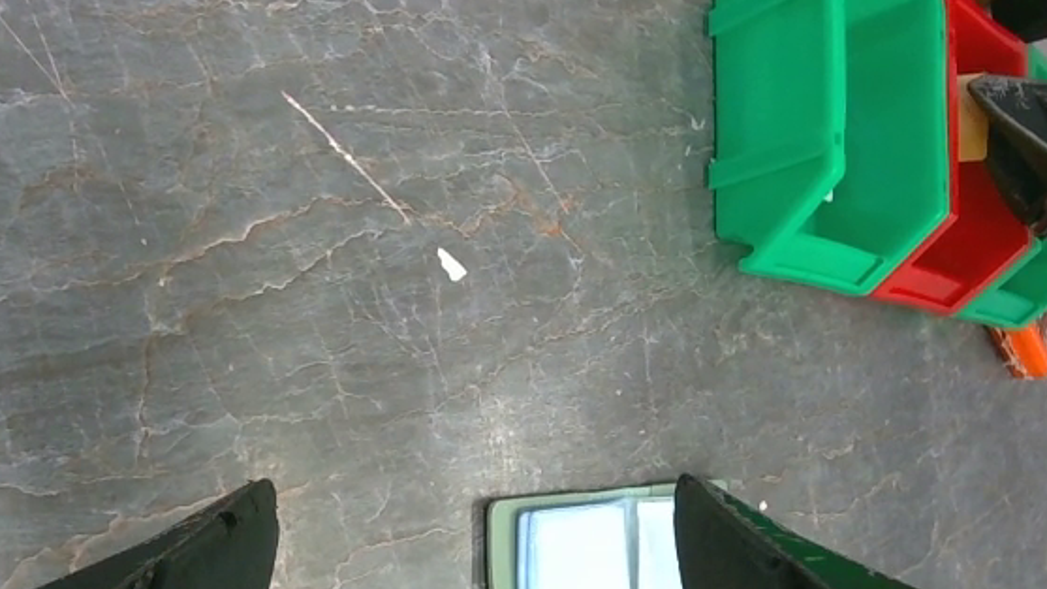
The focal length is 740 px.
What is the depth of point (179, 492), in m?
0.254
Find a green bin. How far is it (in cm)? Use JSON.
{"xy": [829, 174], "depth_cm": 35.5}
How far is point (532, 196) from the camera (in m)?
0.346
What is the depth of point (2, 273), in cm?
22.6
